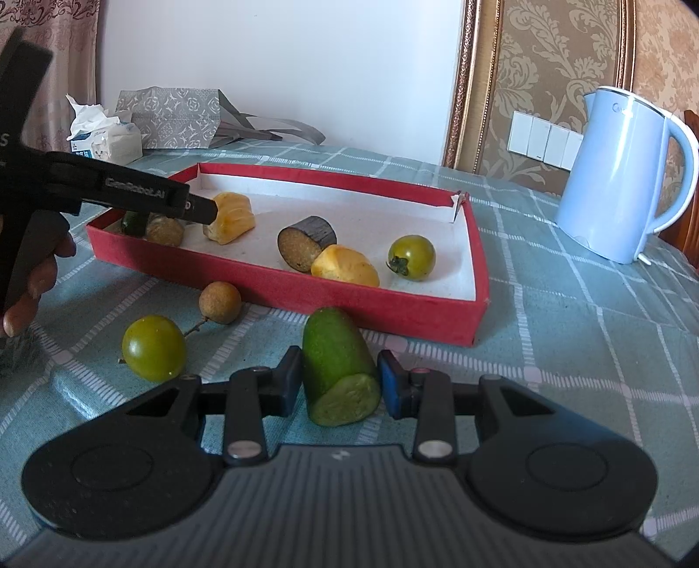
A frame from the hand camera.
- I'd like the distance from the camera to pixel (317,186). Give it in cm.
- 35.2cm
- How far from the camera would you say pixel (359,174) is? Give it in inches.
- 18.5in
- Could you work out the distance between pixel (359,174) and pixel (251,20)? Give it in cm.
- 63.0cm
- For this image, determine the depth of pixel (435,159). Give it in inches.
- 29.0in
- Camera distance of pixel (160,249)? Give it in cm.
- 20.2cm
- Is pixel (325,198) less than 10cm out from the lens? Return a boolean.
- false
